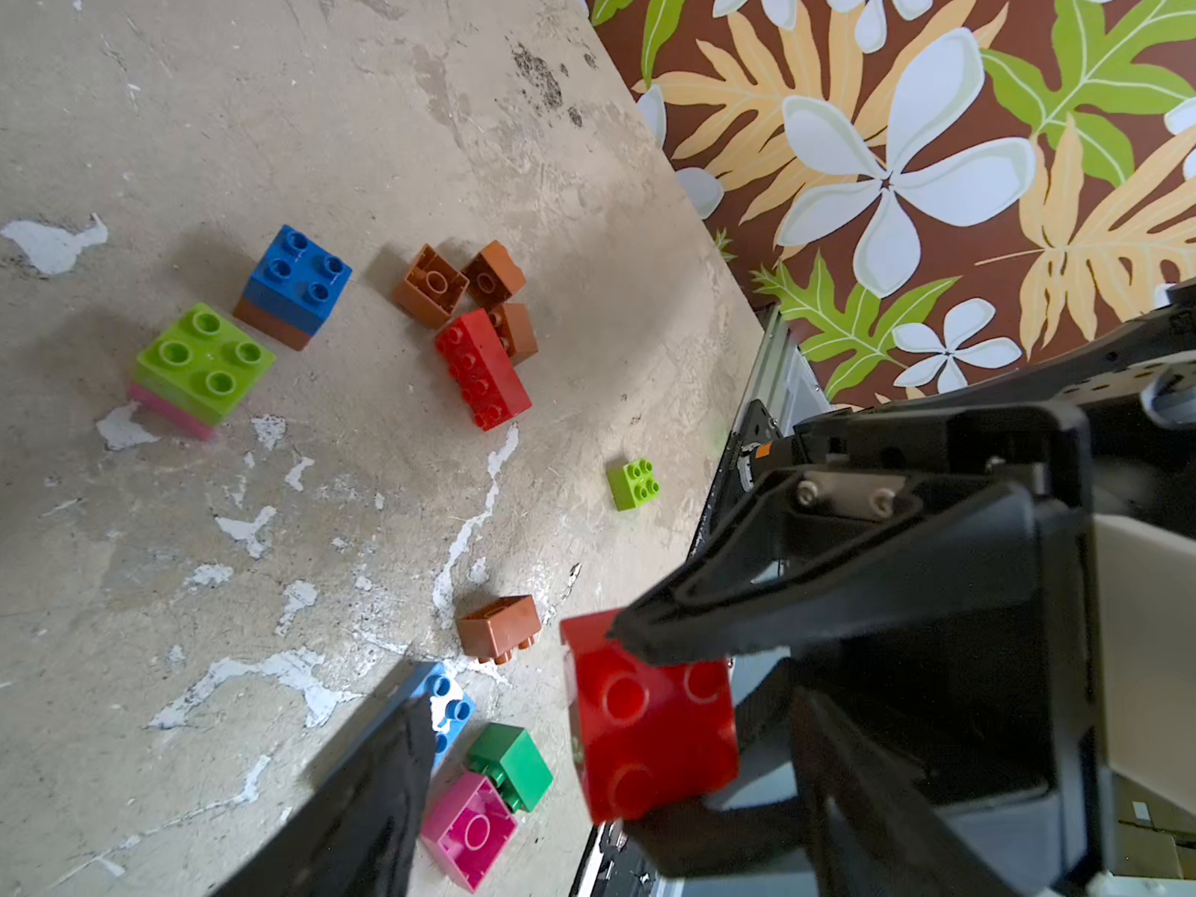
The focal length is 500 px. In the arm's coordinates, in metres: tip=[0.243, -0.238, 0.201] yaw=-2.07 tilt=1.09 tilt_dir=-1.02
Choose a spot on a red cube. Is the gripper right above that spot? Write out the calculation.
Red cube: at (655, 730)
Going straight down, the gripper lands at: (618, 724)
Error right in the picture ≈ 0.004 m
Error up in the picture ≈ -0.001 m
Picture right, in the arm's axes = (cos(yaw), sin(yaw)) = (cos(-2.07), sin(-2.07)) = (-0.479, -0.878)
Picture up, in the arm's axes = (-sin(yaw), cos(yaw)) = (0.878, -0.479)
Move = error right × picture right + error up × picture up = 0.004 × (-0.479, -0.878) + (-0.001) × (0.878, -0.479) = (-0.003, -0.003) m
Target = tip + move = (0.243, -0.238) + (-0.003, -0.003) = (0.240, -0.241) m
Length of the move = √((-0.003)² + (-0.003)²) = 0.004 m
Lined up (within 0.02 m)? 0.004 < 0.02, so yes
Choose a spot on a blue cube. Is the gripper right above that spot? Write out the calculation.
Blue cube: at (296, 285)
Going straight down, the gripper lands at: (618, 724)
Error right in the picture ≈ -0.053 m
Error up in the picture ≈ 0.158 m
Picture right, in the arm's axes = (cos(yaw), sin(yaw)) = (cos(-2.07), sin(-2.07)) = (-0.479, -0.878)
Picture up, in the arm's axes = (-sin(yaw), cos(yaw)) = (0.878, -0.479)
Move = error right × picture right + error up × picture up = -0.053 × (-0.479, -0.878) + 0.158 × (0.878, -0.479) = (0.164, -0.029) m
Target = tip + move = (0.243, -0.238) + (0.164, -0.029) = (0.407, -0.267) m
Length of the move = √(0.164² + (-0.029)²) = 0.167 m
Lined up (within 0.02 m)? 0.167 ≥ 0.02, so no
